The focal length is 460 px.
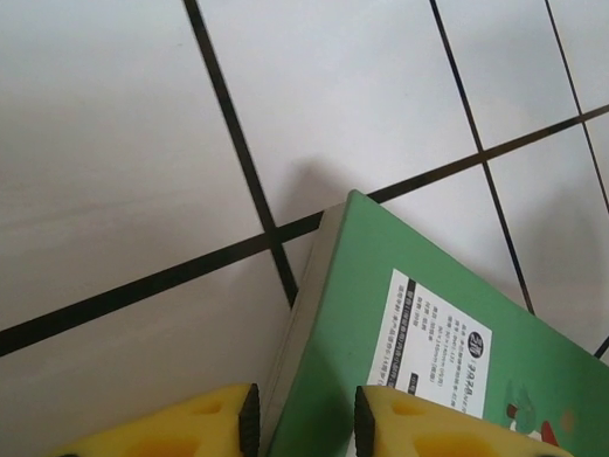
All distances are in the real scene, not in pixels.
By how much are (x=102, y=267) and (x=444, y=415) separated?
0.218 ft

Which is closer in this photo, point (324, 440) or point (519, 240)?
point (324, 440)

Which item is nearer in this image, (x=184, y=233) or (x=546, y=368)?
(x=184, y=233)

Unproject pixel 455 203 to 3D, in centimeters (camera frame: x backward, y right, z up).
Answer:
(-15.6, 5.1, 0.8)

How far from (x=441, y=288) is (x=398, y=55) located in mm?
78

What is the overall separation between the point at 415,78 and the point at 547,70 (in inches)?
4.02

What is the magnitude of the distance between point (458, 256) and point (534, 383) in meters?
0.044

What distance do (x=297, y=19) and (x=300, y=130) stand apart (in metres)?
0.032

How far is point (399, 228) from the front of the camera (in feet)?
0.377

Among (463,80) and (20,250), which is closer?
(20,250)

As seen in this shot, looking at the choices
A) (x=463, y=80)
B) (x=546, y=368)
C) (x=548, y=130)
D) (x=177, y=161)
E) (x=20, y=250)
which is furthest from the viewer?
(x=548, y=130)

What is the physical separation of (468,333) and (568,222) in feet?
0.380

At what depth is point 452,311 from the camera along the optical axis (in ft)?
0.395

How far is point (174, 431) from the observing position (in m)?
0.070

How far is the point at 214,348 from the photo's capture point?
9.7 centimetres

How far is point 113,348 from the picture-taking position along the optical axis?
0.085m

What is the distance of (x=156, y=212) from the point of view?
0.309ft

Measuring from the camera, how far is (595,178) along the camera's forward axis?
23.1 cm

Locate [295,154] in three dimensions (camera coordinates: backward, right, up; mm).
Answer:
(-118, -2, 19)

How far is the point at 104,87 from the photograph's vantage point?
9.2cm

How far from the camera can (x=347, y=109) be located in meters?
0.132

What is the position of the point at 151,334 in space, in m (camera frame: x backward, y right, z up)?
(-0.089, -0.030, -0.021)

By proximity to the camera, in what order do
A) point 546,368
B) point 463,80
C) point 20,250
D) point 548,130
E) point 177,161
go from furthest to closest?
1. point 548,130
2. point 463,80
3. point 546,368
4. point 177,161
5. point 20,250
